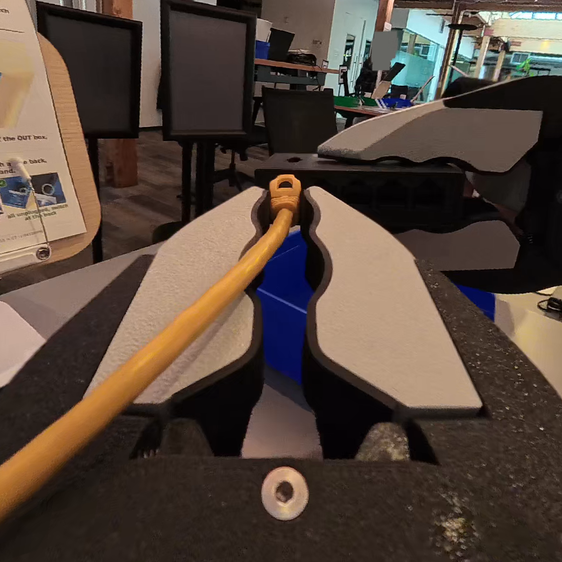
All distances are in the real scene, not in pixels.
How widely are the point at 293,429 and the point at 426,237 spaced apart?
0.972 ft

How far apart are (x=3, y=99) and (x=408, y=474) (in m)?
0.447

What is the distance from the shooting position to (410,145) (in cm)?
15.7

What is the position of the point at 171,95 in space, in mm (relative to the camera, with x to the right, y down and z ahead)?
(-251, -441, 863)

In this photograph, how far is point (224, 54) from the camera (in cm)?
89.4

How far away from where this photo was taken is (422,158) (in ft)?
0.524

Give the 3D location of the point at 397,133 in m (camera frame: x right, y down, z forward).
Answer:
(0.049, -0.064, 0.156)

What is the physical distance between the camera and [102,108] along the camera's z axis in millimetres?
1000

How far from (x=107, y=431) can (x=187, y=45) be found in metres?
0.972

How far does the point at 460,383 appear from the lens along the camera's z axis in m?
0.070

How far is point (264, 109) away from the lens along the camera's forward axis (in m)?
1.211

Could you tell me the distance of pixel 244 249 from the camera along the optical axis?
3.88 inches

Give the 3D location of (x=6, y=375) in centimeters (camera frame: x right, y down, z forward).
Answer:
(-27.5, 8.7, 42.8)

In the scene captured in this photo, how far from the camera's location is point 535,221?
0.173 meters

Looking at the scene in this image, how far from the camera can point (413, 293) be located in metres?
0.087
